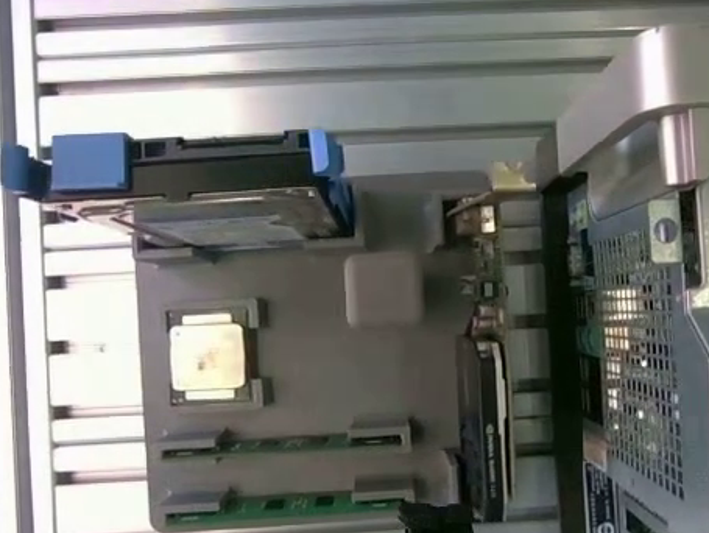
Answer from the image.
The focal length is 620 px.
> What's the distance to the point at <482, 284> from the camera position? Measure in cm. Use a full sentence.
From the viewpoint of this photo, the point at <482, 284> is 30.4cm away.
> Find the distance between the point at <231, 513> and the camera. Measure in cm. Use a full sentence.
The image puts the point at <231, 513> at a depth of 34.9cm.
> So how far away from us is the point at <402, 8> in this picture? Measure in cm. Use a full sentence.
The point at <402, 8> is at a depth of 39.4cm.
